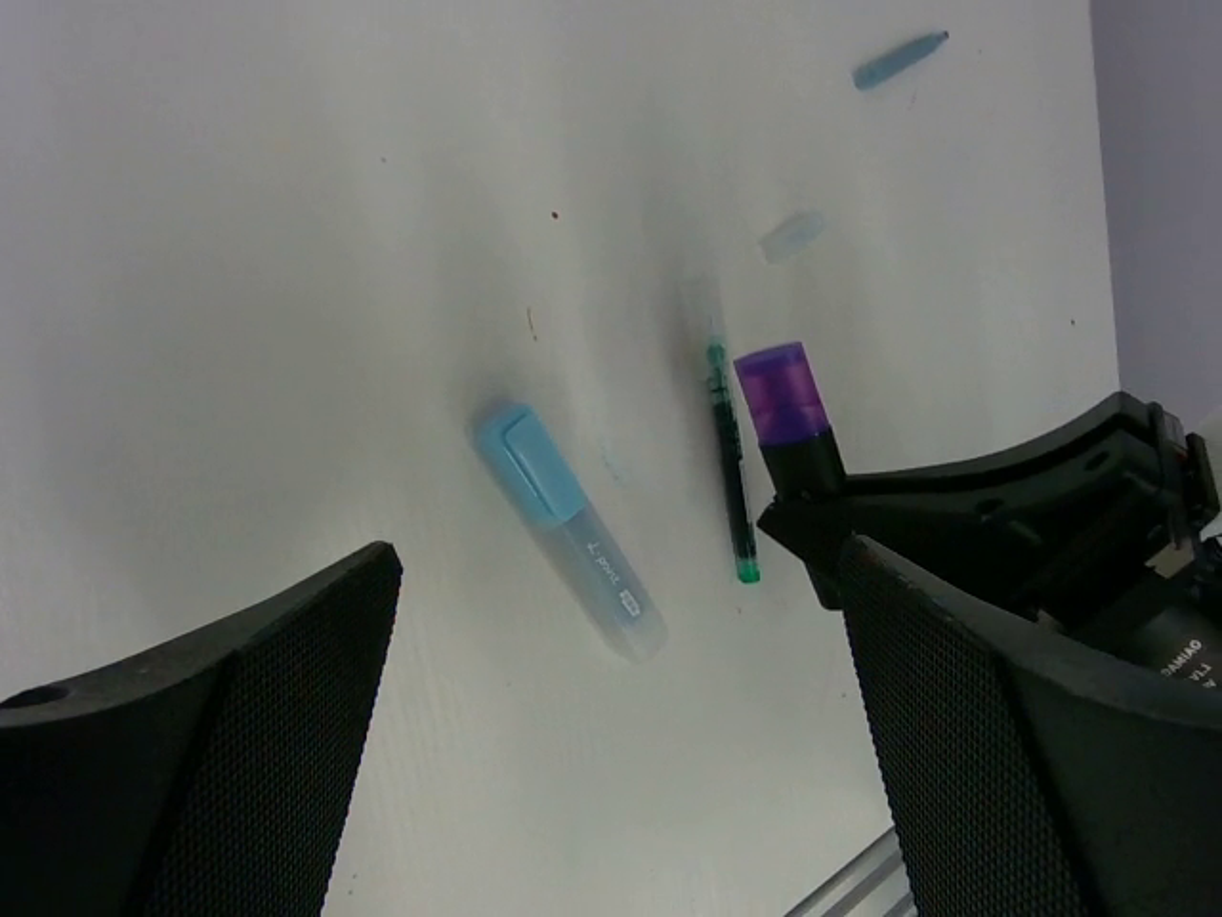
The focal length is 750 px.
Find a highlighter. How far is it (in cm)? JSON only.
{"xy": [566, 526], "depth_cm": 28.0}
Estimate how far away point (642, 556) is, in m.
0.320
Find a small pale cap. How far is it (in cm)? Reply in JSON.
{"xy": [791, 234], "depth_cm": 37.8}
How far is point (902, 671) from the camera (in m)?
0.115
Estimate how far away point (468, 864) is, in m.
0.270
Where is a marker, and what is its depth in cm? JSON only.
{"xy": [787, 402], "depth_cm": 26.2}
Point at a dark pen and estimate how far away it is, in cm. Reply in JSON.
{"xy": [732, 459], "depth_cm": 34.3}
